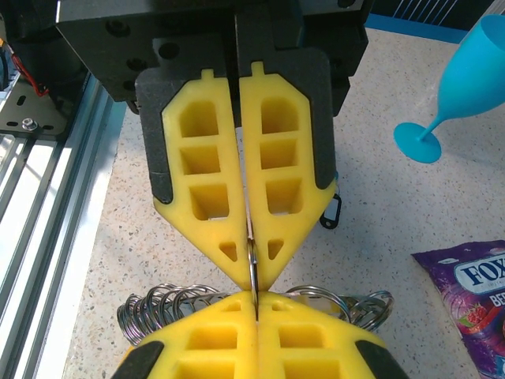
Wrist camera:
The snack packet: how far in front of the fingers, along the direction the hand points? Reply in plain English.
Answer: The along-axis distance from the fingertips to the snack packet works out to 18.9 cm.
Looking at this frame, should the TCP go left to align with the snack packet? Return a boolean.
Answer: False
